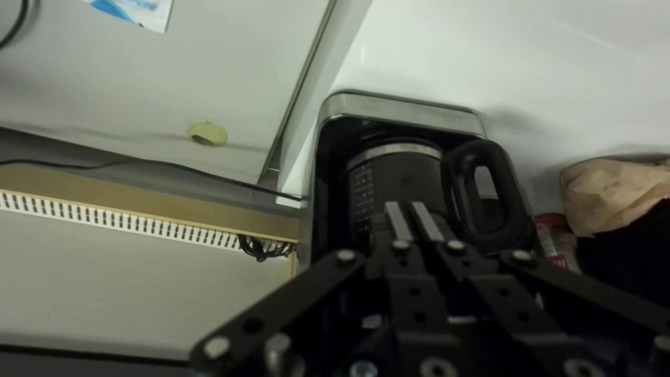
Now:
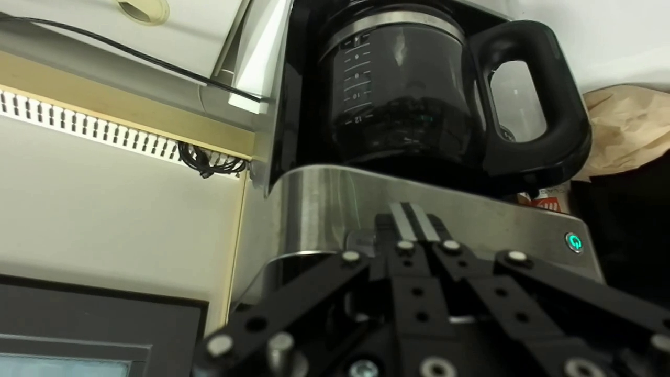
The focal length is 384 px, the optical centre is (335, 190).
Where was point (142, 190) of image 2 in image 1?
[212, 277]
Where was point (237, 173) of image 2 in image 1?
[286, 255]
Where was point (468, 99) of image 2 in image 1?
[447, 201]
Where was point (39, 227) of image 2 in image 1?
[138, 314]
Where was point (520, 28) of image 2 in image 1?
[481, 144]
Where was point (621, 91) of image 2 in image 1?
[593, 165]
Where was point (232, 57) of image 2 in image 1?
[276, 159]
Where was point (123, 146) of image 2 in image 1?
[196, 242]
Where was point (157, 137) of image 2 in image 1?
[222, 232]
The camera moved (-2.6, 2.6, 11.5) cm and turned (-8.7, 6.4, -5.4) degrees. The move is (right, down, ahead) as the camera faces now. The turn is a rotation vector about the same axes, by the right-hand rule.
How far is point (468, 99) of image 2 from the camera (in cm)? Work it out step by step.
Match in image 1: (447, 201)
Lens distortion: small
Corrected for the turn = (447, 201) rotated by (8.7, -6.4, 5.4) degrees = (403, 151)
Disparity in x = 403 − 468 = -65 px
Pixels from centre = 403 − 335 = 68 px
Depth = (focal length × move right − pixels from centre × move ahead) / disparity = (384 × (-2.6) − 68 × 11.5) / (-65) = (-998.4 − 782) / (-65) = -1780.4 / (-65) = 27.4 cm
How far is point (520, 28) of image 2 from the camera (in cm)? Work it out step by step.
Match in image 1: (481, 144)
Lens distortion: small
Corrected for the turn = (481, 144) rotated by (8.7, -6.4, 5.4) degrees = (443, 98)
Disparity in x = 443 − 520 = -77 px
Pixels from centre = 443 − 335 = 108 px
Depth = (focal length × move right − pixels from centre × move ahead) / disparity = (384 × (-2.6) − 108 × 11.5) / (-77) = (-998.4 − 1242) / (-77) = -2240.4 / (-77) = 29.1 cm
